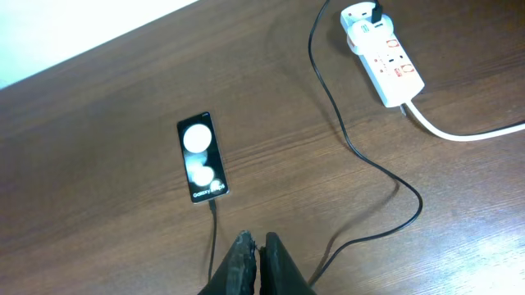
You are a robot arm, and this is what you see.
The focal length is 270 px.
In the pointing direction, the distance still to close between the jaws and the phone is 38.2 centimetres.
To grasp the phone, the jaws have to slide left.
